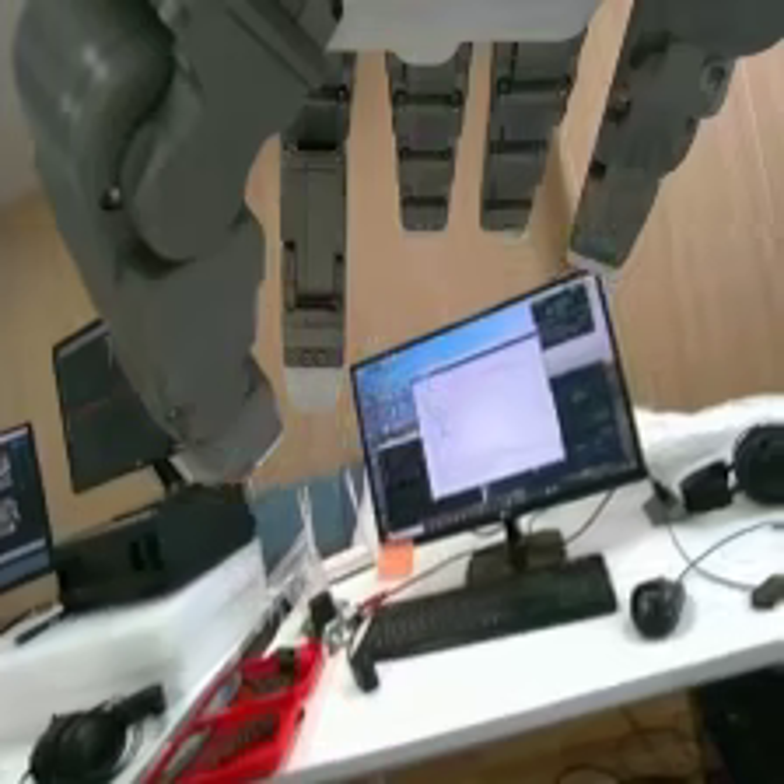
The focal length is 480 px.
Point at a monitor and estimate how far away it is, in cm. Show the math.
Location: (516, 407)
Edge pixels: (367, 445), (620, 375)
Size in pixels = √((620 - 367)² + (445 - 375)²) = 263 px
Real size ≈ 52.3 cm
Distance = focal length · real size / size in pixels = 480 · 52.3 / 263 = 95.5 cm
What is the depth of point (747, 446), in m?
0.862
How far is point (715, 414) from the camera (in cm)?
97.8
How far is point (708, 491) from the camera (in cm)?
87.3
